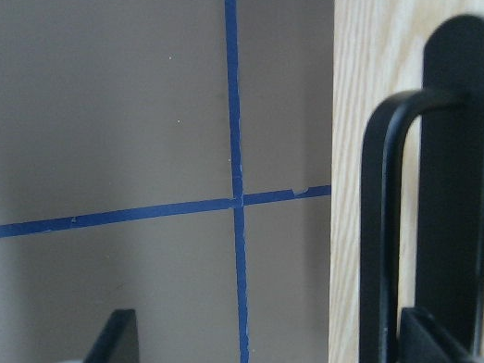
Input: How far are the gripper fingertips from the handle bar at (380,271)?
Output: about 0.05m
